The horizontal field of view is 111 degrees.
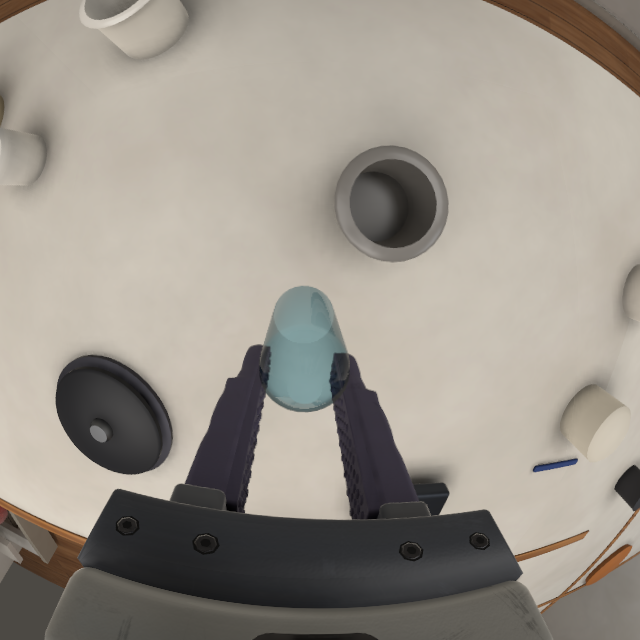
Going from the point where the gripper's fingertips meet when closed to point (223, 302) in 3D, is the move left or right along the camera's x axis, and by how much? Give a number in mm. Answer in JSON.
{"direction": "left", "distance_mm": 98}

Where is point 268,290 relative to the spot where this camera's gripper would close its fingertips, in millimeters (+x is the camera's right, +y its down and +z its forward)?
(-46, -55, 188)

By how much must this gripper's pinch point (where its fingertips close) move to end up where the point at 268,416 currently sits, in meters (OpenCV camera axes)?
(-0.056, 0.100, 0.236)

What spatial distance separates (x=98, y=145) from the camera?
0.289 meters

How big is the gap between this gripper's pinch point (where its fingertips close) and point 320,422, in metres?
0.266

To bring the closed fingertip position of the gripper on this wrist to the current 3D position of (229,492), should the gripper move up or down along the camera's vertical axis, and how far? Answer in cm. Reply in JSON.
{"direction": "down", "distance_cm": 2.0}

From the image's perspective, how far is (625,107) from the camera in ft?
0.931

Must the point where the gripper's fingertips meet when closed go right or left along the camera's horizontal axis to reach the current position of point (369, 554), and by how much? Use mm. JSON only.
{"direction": "right", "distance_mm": 19}

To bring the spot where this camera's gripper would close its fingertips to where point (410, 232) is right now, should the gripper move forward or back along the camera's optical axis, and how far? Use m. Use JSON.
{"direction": "forward", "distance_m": 0.130}

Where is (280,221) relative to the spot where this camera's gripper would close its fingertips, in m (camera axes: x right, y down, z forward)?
(-0.032, -0.126, 0.166)

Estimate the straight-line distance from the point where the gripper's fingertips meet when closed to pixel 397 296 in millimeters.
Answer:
225

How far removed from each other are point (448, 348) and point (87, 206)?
0.477m

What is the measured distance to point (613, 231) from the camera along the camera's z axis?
1.140 feet

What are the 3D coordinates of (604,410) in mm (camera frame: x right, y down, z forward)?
(442, 141, 363)

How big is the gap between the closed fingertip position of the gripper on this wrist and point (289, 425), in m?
0.269

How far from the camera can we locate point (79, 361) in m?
0.359

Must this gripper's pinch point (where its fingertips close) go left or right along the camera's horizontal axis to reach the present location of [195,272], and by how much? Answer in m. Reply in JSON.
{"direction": "left", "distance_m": 0.128}

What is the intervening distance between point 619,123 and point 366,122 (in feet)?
1.415

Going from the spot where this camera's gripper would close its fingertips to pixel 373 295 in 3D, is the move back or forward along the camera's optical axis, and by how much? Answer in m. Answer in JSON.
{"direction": "forward", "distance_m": 0.195}

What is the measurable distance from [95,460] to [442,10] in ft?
2.566
